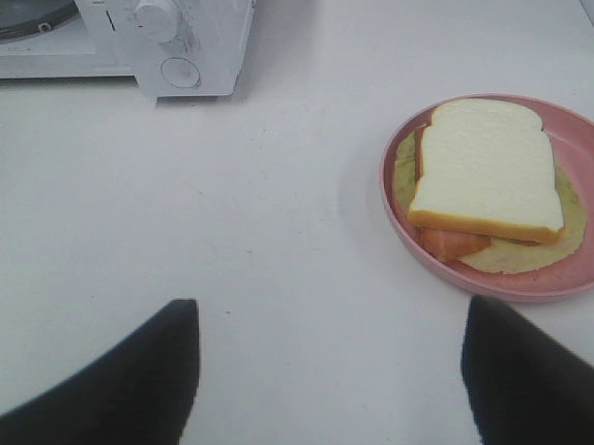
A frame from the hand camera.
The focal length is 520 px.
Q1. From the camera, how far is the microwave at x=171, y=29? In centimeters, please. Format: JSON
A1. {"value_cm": 44.6}

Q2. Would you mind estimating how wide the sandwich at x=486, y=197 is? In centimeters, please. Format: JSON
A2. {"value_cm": 12.2}

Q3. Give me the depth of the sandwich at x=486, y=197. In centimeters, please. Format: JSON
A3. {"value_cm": 38.1}

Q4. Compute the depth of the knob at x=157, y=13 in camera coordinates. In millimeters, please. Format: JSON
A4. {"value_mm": 435}

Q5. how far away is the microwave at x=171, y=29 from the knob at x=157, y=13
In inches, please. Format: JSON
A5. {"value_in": 0.6}

